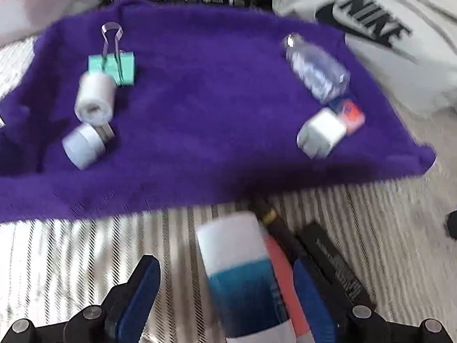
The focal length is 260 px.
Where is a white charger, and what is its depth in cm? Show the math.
Pixel: (320, 132)
Endpoints: (307, 120), (334, 147)
Size in pixels = √((334 - 307)² + (147 - 120)²) = 38 px
Physical size ≈ 2.8 cm
Depth = focal length · physical size / size in pixels = 260 · 2.8 / 38 = 19.2 cm
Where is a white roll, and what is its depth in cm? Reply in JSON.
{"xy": [95, 98], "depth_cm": 15.8}
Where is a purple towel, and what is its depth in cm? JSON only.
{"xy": [197, 136], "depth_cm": 18.8}
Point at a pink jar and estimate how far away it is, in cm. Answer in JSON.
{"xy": [352, 113], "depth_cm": 21.2}
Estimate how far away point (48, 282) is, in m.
0.128
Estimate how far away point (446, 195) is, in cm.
23.1
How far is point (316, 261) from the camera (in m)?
0.157
